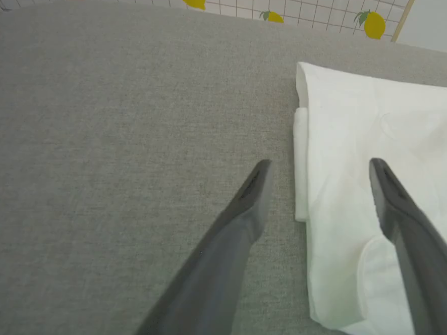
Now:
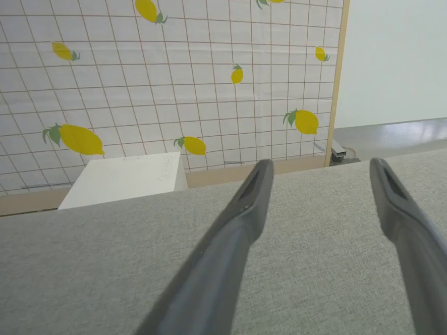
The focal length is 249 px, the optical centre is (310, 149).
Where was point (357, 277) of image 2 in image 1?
[412, 77]
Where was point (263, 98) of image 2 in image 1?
out of view
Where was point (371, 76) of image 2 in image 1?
out of view
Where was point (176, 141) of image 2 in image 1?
[262, 14]
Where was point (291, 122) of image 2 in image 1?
[361, 22]
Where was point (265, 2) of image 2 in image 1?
out of view
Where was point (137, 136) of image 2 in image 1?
[233, 0]
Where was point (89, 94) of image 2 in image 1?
out of view
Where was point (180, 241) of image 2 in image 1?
[314, 39]
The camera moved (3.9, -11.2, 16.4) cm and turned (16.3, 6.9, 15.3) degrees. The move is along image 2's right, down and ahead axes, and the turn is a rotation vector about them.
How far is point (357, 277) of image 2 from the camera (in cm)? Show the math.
In image 1: (412, 77)
Lens distortion: small
Corrected for the turn = (412, 77) rotated by (-16.3, -6.9, -15.3) degrees = (363, 132)
Disparity in y = 132 - 277 = -145 px
Pixels from centre = 132 - 149 = -17 px
Depth = (focal length · move down - pixels from centre · move ahead) / disparity = (249 · (-11.2) - (-17) · 16.4) / (-145) = (-2788.8 - (-278.8)) / (-145) = -2510 / (-145) = 17.3 cm
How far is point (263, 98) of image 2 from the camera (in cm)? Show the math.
In image 1: out of view, so can't triangulate
Depth ≈ 71.9 cm
